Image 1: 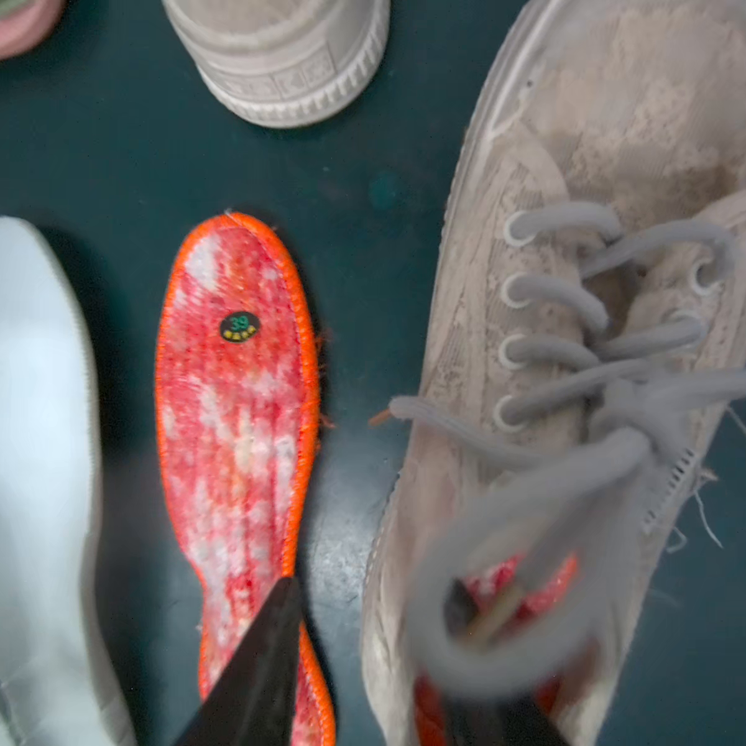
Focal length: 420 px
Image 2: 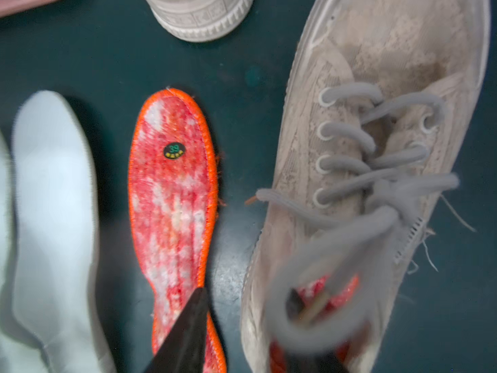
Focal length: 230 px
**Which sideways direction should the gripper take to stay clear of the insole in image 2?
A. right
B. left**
A

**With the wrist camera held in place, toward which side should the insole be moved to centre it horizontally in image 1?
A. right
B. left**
A

